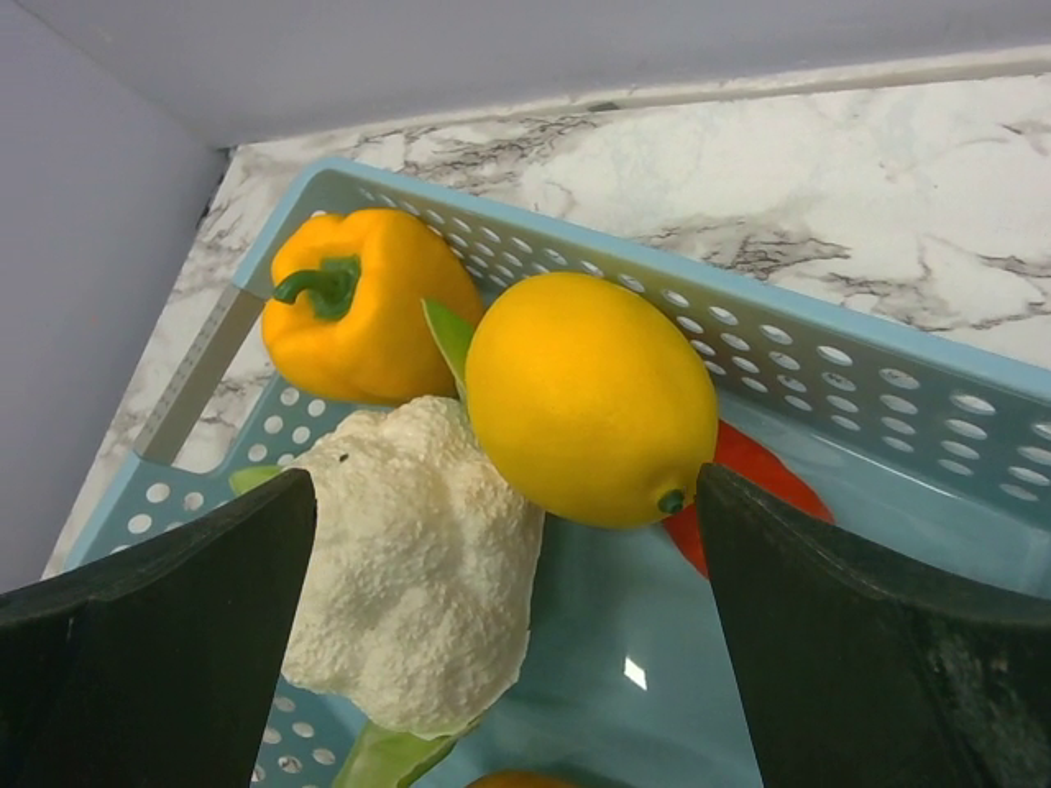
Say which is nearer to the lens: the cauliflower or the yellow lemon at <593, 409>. yellow lemon
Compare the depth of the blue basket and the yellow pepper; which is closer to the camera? blue basket
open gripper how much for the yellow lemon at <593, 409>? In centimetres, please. 7.0
